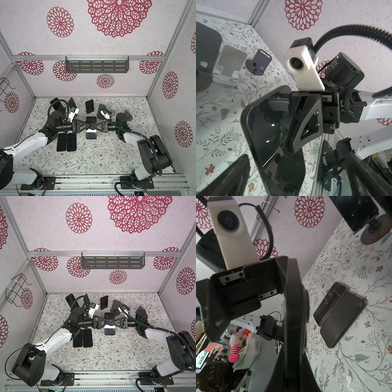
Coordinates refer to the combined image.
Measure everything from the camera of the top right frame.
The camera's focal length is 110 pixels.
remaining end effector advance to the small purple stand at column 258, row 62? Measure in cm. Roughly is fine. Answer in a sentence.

To be level with the small purple stand at column 258, row 62, the gripper must still advance 38 centimeters.

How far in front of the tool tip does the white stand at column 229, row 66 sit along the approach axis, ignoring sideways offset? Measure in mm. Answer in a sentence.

Projected onto the approach axis, the distance from the fingertips to the white stand at column 229, row 66 comes to 266 millimeters.

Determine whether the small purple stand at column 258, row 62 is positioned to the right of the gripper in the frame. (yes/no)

no

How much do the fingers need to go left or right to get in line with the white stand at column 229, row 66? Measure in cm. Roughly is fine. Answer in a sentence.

The side offset from the fingertips to the white stand at column 229, row 66 works out to 20 centimeters to the left.

